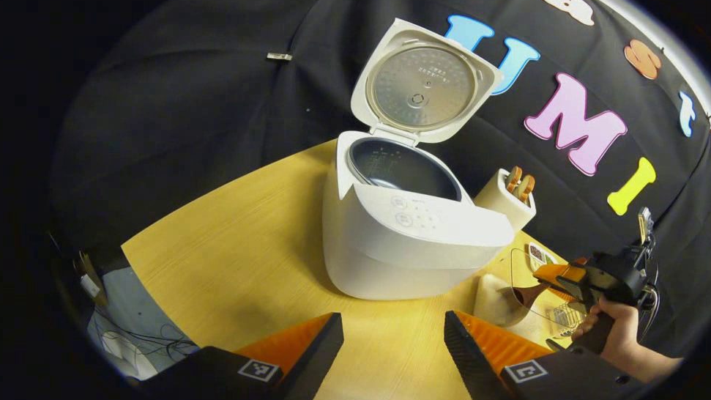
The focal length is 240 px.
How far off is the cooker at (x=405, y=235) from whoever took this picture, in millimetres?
200 mm.
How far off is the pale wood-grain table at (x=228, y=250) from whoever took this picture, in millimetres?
316 mm.
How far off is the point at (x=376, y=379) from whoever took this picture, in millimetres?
217 mm.
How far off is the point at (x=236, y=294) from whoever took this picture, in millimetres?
265 mm.
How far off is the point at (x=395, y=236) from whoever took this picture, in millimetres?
203 mm.
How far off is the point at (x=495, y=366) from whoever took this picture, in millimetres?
62 mm.
